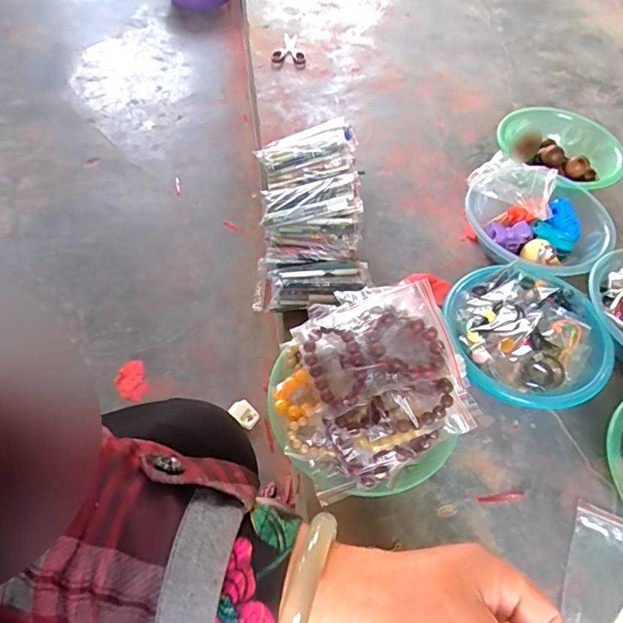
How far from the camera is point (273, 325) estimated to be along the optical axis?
3.111 feet

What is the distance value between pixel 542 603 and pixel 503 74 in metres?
1.25

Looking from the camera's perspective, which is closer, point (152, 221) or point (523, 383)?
point (523, 383)

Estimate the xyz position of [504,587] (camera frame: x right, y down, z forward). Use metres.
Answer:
(0.096, 0.138, 0.236)

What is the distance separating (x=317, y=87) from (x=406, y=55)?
0.27m

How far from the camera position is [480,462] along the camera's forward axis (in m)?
0.62

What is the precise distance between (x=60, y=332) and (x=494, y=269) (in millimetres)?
834

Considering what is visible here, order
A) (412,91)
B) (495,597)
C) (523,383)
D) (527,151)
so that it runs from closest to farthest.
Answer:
(495,597) → (523,383) → (527,151) → (412,91)

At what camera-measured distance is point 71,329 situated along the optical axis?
3.133 feet

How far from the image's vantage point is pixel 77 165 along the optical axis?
1.18m

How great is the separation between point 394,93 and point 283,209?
526 millimetres

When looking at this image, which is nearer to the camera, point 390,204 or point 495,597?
point 495,597

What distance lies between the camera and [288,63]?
3.754ft

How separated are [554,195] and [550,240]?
81 mm

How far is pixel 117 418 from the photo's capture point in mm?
357

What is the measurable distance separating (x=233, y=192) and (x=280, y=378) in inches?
26.52

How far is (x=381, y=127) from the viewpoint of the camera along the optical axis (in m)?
1.03

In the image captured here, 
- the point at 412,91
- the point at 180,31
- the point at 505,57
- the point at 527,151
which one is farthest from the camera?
the point at 180,31

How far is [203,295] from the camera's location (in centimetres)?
99.8

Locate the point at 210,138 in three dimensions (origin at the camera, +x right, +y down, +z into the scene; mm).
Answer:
(-269, -462, 1267)

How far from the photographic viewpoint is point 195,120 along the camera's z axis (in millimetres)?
1312

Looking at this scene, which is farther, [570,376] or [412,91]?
[412,91]

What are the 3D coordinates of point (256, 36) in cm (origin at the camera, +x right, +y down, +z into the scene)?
(-14.3, -71.8, 123.5)
